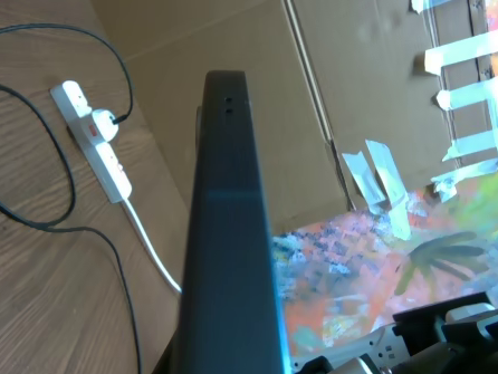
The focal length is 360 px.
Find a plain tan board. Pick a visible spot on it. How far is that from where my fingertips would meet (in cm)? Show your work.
Where the fingertips would meet: pixel (224, 329), depth ≈ 9.5 cm
Plain tan board: pixel (366, 37), depth ≈ 88.6 cm
Ahead = object depth − fingertip depth = 88.6 − 9.5 = 79.1 cm
Right of the fingertips ≈ 34.3 cm
Down from the fingertips ≈ -43.7 cm
Distance = √(ahead² + right² + down²) = √(79.1² + 34.3² + (-43.7)²) = 96.7 cm
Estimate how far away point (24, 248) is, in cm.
38.9
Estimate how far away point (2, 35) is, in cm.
48.5
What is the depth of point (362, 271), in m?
1.130
